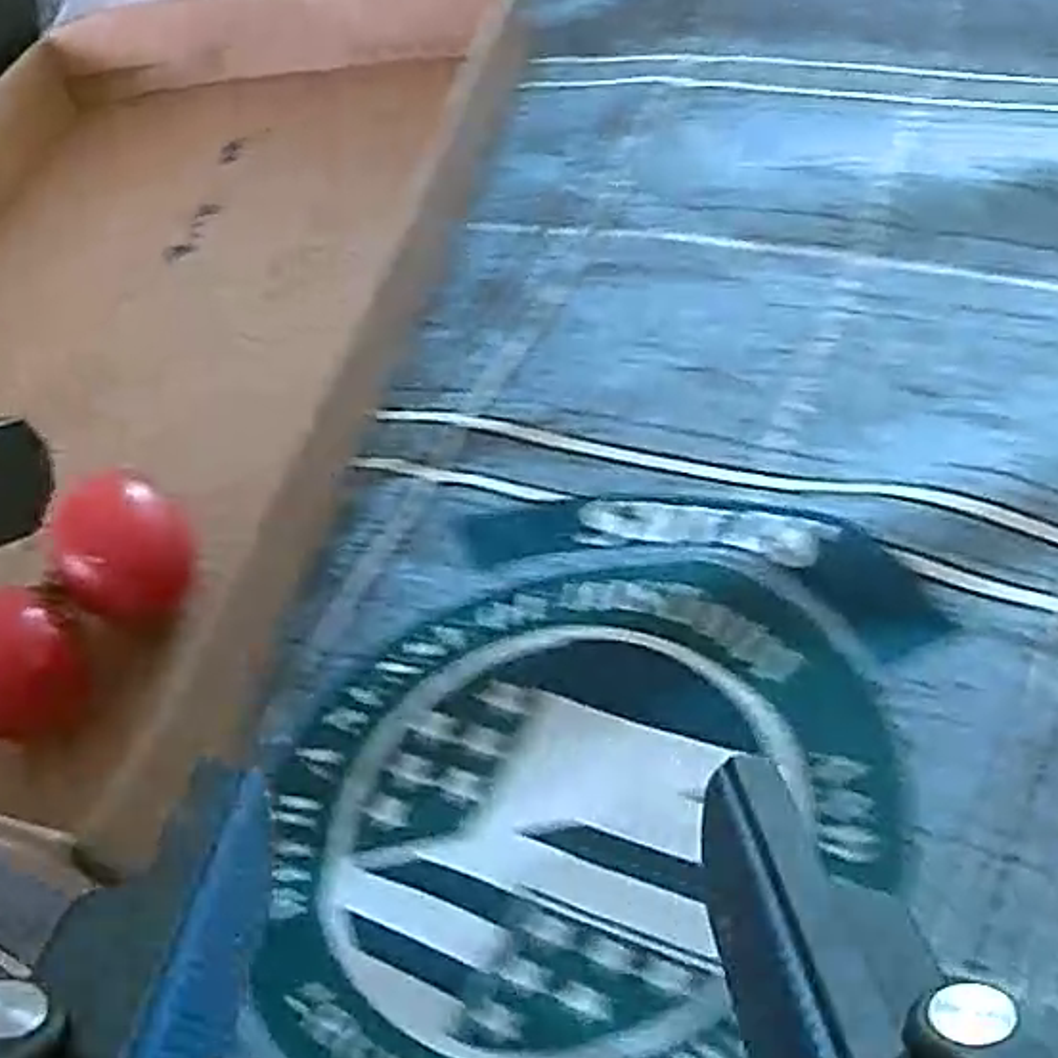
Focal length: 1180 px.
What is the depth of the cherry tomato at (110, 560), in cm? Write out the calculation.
Physical size ≈ 3.0 cm
Edge pixels: (79, 603), (161, 492)
Apparent size = √((161 − 79)² + (603 − 492)²) = 138 px
Distance = focal length × physical size ÷ apparent size = 1180 × 3.0 ÷ 138 = 25.7 cm
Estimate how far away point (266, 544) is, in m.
0.228
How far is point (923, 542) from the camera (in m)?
0.210
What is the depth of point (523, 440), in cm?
26.3
